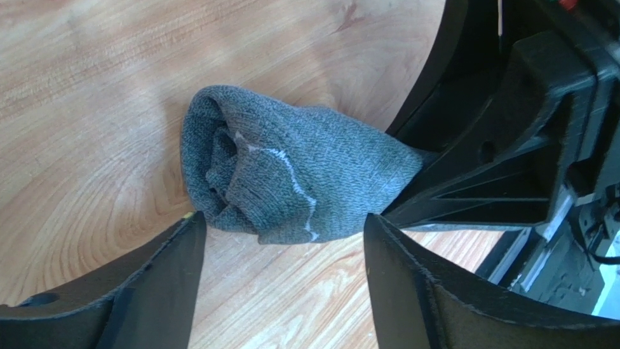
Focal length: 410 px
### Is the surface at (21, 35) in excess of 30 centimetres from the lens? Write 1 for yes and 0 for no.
0

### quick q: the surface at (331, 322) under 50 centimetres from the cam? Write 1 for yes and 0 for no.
1

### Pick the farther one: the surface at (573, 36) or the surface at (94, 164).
The surface at (94, 164)

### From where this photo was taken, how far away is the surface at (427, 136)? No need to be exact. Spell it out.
Twenty-one centimetres

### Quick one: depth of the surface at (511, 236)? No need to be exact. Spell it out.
Thirty-five centimetres

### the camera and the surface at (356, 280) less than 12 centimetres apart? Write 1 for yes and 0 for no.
0

